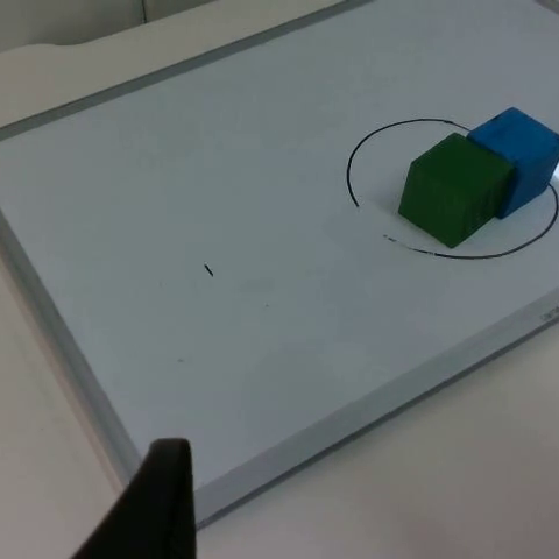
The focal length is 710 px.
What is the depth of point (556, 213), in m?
0.528
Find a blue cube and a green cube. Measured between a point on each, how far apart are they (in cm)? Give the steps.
Blue cube: pixel (515, 136), depth ≈ 50.5 cm
Green cube: pixel (455, 183), depth ≈ 48.2 cm
Offset in the image plane ≈ 6.1 cm
Depth offset = 50.5 − 48.2 = 2.3 cm
Total distance = √(offset in the image plane² + depth offset²) = √(6.1² + 2.3²) = 6.5 cm
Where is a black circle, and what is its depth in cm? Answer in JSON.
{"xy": [415, 121], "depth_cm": 60.2}
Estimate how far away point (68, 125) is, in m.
0.621
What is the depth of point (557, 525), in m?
0.384
